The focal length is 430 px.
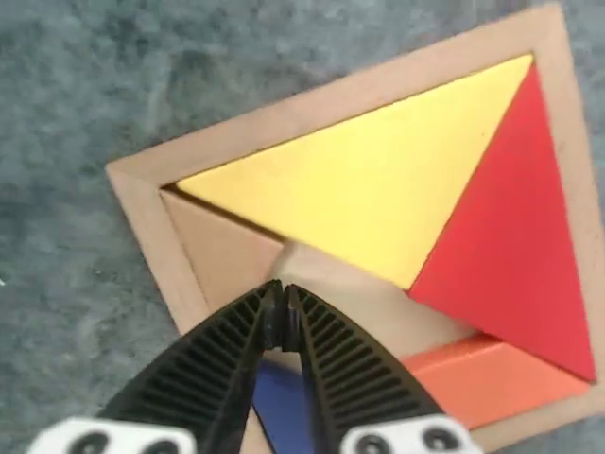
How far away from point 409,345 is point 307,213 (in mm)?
53

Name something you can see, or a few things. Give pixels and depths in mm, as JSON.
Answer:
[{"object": "tray", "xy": [142, 203], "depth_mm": 110}, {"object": "large yellow triangle", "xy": [369, 185], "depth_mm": 112}, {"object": "large red triangle", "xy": [514, 235], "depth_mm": 118}]

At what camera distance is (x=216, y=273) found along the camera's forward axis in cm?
11.7

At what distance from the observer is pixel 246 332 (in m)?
0.106

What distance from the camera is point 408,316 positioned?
0.419 ft

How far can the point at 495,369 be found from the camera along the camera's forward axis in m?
0.127

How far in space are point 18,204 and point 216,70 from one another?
6.3 cm

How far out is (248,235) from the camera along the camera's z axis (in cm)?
11.4

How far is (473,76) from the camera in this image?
10.7 cm

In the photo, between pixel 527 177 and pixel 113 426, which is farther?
pixel 527 177

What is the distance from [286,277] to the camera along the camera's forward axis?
0.401 ft

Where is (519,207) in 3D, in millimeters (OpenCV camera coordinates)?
(56, -5, 116)

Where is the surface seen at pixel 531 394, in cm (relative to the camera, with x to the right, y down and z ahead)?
(6.7, 5.1, 13.0)

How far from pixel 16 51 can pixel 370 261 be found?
10.4 cm

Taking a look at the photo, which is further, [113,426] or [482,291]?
[482,291]

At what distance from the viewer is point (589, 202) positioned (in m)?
0.118
